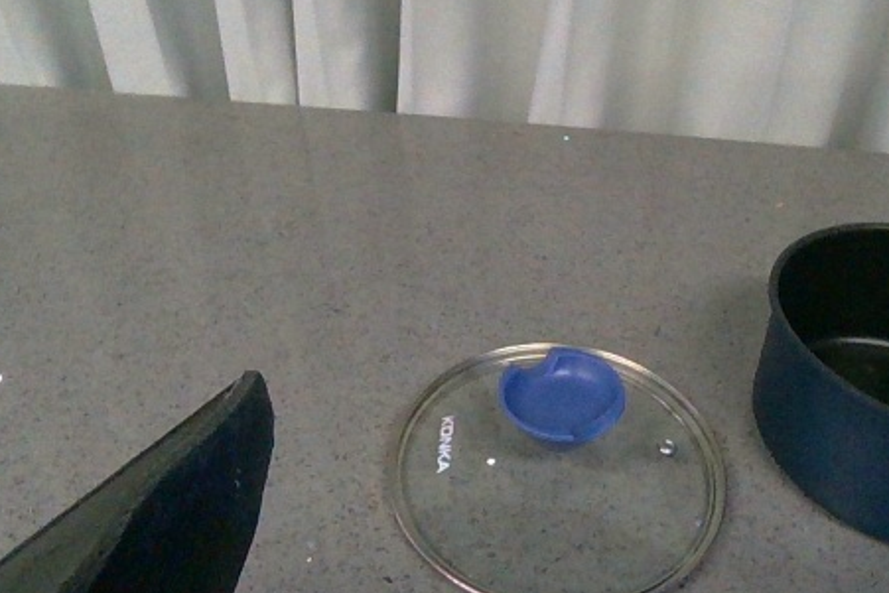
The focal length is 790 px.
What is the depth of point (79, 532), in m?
0.070
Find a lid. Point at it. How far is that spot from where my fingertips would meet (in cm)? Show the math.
Where the fingertips would meet: at (575, 405), depth ≈ 10.2 cm
Lid: at (576, 505), depth ≈ 38.1 cm
Forward = object depth - fingertip depth = 38.1 - 10.2 = 27.9 cm
Right of the fingertips ≈ 2.5 cm
Down from the fingertips ≈ 10.7 cm
Total distance = sqrt(forward^2 + right^2 + down^2) = sqrt(27.9^2 + 2.5^2 + 10.7^2) = 30.0 cm
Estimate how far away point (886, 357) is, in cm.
47.4
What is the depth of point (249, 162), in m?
0.693
